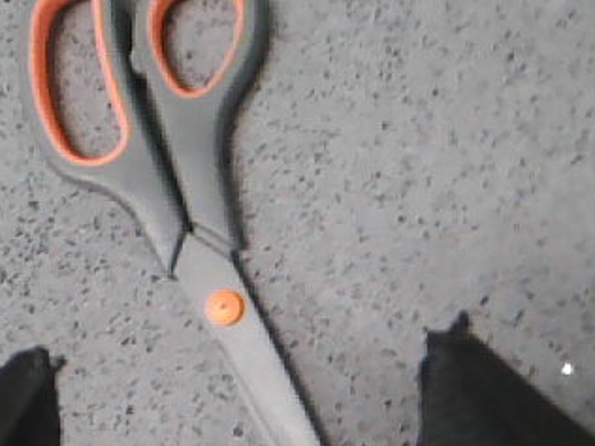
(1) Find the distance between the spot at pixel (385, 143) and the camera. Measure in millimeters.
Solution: Its depth is about 270 millimeters.
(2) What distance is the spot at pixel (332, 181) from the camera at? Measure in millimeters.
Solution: Estimated at 268 millimeters.
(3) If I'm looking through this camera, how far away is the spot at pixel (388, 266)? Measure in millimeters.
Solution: Looks like 259 millimeters.
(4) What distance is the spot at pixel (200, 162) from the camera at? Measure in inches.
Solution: Around 10.4 inches.
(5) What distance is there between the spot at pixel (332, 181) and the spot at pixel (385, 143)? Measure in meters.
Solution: The distance is about 0.019 meters.
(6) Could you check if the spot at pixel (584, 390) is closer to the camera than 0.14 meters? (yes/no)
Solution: No.
